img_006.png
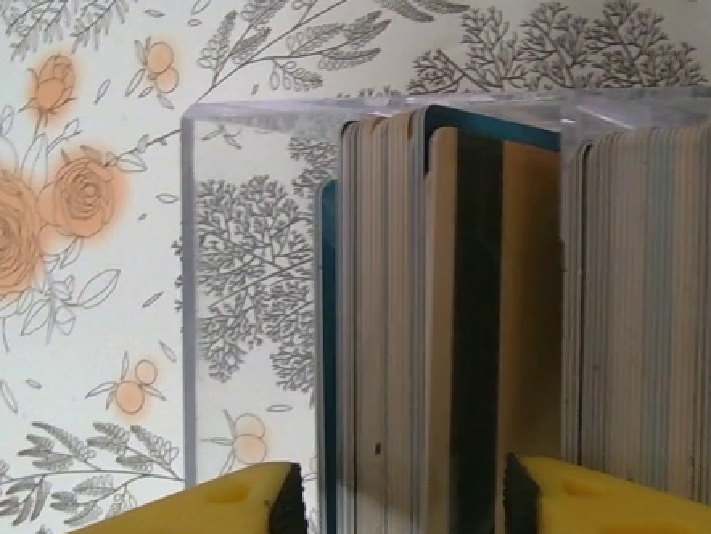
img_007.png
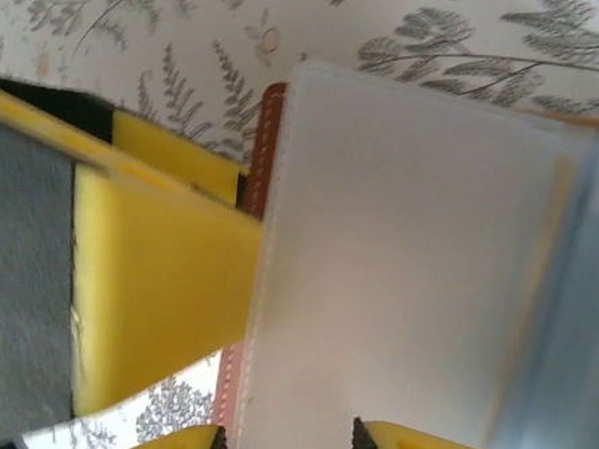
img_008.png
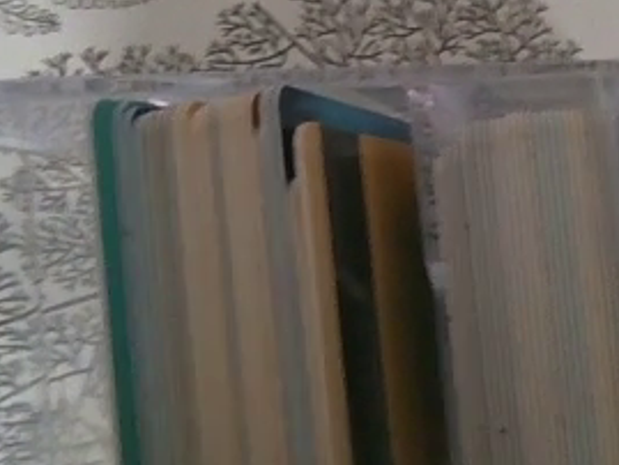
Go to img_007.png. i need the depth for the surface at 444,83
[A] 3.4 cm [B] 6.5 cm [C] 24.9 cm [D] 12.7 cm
D
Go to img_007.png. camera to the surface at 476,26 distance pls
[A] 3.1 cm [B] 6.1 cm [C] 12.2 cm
C
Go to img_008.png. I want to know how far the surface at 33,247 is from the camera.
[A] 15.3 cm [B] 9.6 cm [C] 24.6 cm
A
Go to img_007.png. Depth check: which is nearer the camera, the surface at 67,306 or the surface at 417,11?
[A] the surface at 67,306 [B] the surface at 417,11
A
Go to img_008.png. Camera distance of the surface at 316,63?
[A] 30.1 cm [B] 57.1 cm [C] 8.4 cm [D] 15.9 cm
D
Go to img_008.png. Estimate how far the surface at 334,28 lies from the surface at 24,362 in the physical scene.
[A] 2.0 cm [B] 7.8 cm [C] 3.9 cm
B
